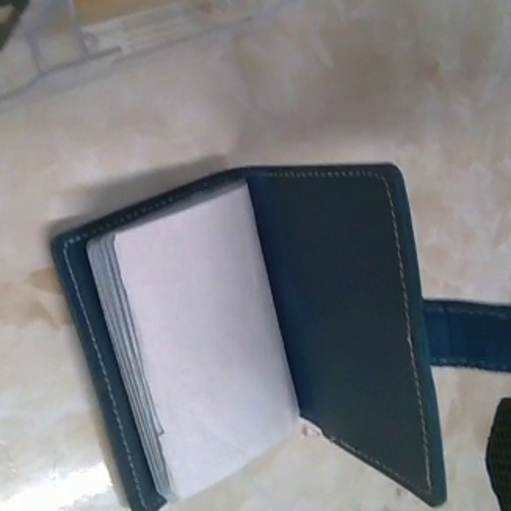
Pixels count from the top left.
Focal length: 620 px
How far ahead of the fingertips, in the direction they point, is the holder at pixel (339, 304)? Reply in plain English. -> The forward offset of the holder at pixel (339, 304) from the gripper's fingertips along the gripper's pointing direction is 9.3 cm.
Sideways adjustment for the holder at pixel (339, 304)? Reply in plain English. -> To line the gripper up with the holder at pixel (339, 304), it needs to move 4.7 cm to the right.
